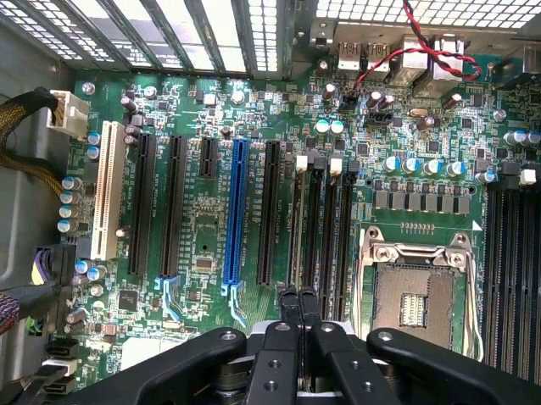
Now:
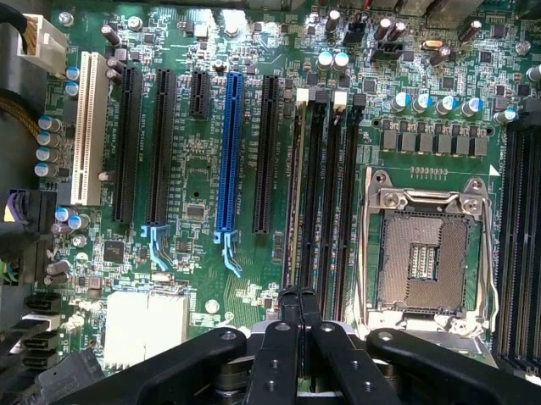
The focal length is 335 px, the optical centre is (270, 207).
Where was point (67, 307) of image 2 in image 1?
[83, 352]
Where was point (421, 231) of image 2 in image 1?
[410, 282]
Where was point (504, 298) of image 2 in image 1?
[488, 345]
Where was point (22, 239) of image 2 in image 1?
[51, 300]
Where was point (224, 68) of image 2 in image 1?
[230, 132]
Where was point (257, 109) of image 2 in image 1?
[260, 170]
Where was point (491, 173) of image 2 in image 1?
[474, 228]
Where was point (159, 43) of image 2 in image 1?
[172, 110]
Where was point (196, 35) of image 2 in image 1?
[205, 102]
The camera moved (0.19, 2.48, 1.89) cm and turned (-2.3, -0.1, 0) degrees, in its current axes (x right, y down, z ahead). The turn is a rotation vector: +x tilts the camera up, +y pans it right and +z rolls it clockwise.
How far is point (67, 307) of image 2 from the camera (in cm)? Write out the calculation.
Match in image 1: (83, 352)
Lens distortion: small
With the camera's turn undone = (83, 352) rotated by (2.3, 0.1, 0) degrees = (87, 336)
Parallax in y = 336 − 307 = 29 px
Pixels from centre = 336 − 207 = 129 px
Depth = (focal length × move down − pixels from centre × move ahead) / parallax = (335 × 2.48 − 129 × 1.89) / 29 = (830.8 − 243.81) / 29 = 586.99 / 29 = 20.2 cm
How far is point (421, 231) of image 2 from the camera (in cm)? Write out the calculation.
Match in image 1: (410, 282)
Lens distortion: small
With the camera's turn undone = (410, 282) rotated by (2.3, 0.1, 0) degrees = (410, 268)
Parallax in y = 268 − 231 = 37 px
Pixels from centre = 268 − 207 = 61 px
Depth = (focal length × move down − pixels from centre × move ahead) / parallax = (335 × 2.48 − 61 × 1.89) / 37 = (830.8 − 115.29) / 37 = 715.51 / 37 = 19.3 cm
